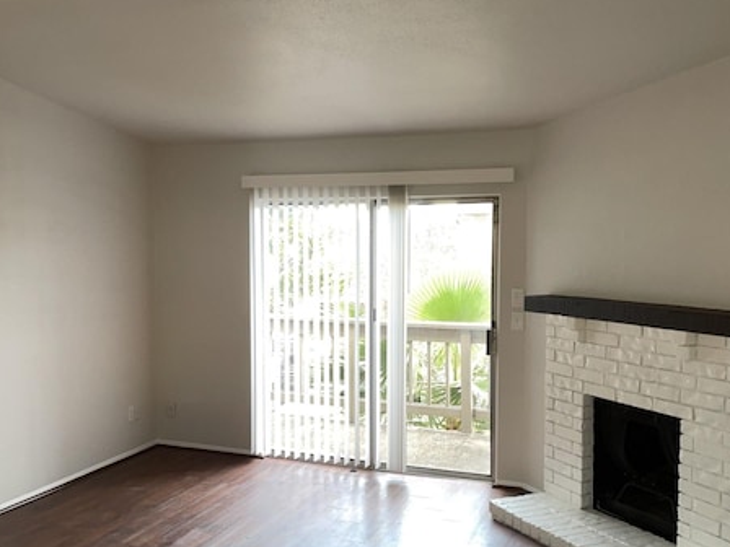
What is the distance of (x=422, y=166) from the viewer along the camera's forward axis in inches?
191

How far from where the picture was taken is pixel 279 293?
5.17 m

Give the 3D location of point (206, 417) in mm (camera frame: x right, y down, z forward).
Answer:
(-1219, 1106, 5452)

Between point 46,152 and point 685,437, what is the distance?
393cm

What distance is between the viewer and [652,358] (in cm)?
363

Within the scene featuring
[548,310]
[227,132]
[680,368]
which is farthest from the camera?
[227,132]

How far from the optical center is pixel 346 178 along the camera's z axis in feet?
16.2

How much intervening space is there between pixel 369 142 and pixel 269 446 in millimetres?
2317

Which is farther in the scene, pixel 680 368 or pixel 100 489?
pixel 100 489

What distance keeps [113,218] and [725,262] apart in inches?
151

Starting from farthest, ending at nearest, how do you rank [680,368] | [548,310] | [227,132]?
[227,132], [548,310], [680,368]

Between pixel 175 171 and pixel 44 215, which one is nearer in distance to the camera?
pixel 44 215

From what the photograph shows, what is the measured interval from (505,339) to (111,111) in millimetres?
2942

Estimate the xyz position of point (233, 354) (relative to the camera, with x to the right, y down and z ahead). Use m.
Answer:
(-0.98, 0.60, 5.34)

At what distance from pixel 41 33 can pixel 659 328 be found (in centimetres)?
323

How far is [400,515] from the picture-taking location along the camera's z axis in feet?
13.6

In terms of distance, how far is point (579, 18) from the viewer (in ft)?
9.57

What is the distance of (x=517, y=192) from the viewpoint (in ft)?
15.3

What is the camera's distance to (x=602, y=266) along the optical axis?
13.4 feet

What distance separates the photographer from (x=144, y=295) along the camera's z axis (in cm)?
547

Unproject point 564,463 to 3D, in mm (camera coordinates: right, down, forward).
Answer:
(1145, 1094, 4197)

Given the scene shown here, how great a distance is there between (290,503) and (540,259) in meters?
2.14

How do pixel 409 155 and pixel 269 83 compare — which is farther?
pixel 409 155
